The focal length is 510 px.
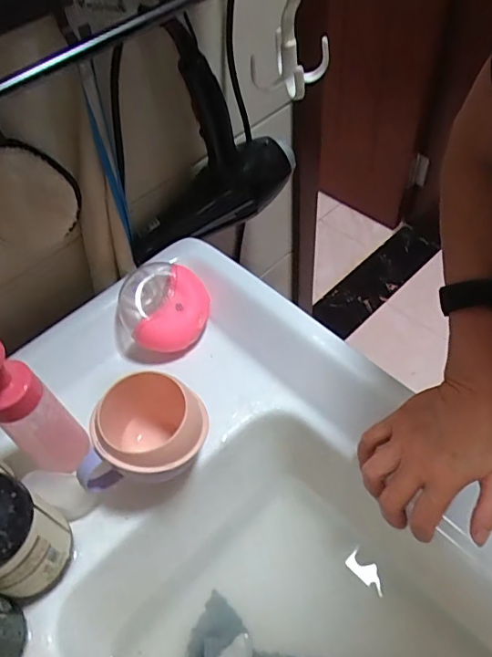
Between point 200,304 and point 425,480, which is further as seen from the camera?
point 200,304

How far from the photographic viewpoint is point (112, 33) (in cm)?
36.5

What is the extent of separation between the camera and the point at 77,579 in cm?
45.9

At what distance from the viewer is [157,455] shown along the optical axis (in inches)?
16.76

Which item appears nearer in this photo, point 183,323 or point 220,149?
point 183,323

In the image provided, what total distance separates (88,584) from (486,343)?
16.13 inches

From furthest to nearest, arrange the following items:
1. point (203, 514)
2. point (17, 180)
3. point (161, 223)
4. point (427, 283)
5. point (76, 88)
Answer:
point (427, 283)
point (161, 223)
point (203, 514)
point (17, 180)
point (76, 88)

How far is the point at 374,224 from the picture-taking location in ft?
6.59

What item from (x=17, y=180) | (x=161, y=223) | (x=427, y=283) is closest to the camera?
(x=17, y=180)

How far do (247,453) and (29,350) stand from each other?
0.844 feet

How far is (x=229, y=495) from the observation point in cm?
53.6

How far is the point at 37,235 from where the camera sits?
1.727ft

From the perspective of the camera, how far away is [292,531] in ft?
1.81

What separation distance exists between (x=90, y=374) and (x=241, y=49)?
43.2 cm

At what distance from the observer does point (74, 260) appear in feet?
1.92

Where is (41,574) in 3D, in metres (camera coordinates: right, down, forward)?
(-0.161, 0.194, 0.403)

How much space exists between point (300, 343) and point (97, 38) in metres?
0.33

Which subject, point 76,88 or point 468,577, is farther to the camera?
point 468,577

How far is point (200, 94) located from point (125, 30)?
204 millimetres

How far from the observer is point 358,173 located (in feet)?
6.00

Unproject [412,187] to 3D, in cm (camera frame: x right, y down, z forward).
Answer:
(56.5, -47.8, 173.5)

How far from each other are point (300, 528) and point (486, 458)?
22.6 centimetres

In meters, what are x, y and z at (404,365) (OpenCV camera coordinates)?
(0.454, 0.106, 1.468)
